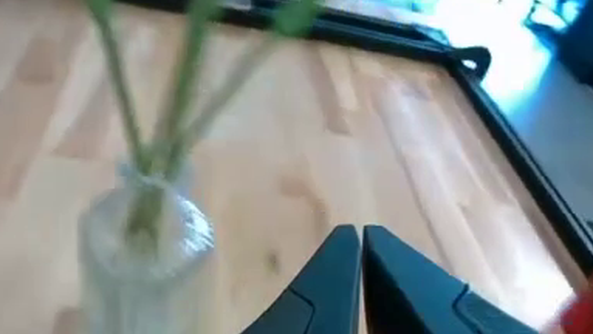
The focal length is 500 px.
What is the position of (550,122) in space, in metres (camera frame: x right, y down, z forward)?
(1.351, -0.234, 2.592)

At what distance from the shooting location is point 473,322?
6.4 cm

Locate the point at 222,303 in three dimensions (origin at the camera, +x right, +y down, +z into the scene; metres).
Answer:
(-0.046, 0.085, 0.314)

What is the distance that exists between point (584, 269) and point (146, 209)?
382 mm

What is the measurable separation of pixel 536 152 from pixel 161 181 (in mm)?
2408

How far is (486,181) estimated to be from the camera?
49.6 cm

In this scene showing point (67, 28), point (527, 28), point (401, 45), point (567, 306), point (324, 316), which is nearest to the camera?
point (324, 316)

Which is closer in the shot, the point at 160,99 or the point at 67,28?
the point at 160,99

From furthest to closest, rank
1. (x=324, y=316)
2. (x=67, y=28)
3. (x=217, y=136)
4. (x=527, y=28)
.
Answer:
(x=527, y=28)
(x=67, y=28)
(x=217, y=136)
(x=324, y=316)

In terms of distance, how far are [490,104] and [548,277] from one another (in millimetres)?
265

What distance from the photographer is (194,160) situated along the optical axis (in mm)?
410

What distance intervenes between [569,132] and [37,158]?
2.718 m

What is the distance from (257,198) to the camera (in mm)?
394

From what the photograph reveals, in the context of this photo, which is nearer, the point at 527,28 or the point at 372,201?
the point at 372,201

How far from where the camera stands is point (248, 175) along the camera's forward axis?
1.349ft

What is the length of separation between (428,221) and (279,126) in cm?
16.3

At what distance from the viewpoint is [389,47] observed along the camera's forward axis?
66.6cm

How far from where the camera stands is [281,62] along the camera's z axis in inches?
22.50

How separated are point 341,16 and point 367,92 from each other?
0.165m

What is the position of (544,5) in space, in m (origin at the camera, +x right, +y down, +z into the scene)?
(2.110, -1.377, 4.138)

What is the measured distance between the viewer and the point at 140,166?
207mm

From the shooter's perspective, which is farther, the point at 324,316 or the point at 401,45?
the point at 401,45

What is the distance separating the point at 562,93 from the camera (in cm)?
293.3
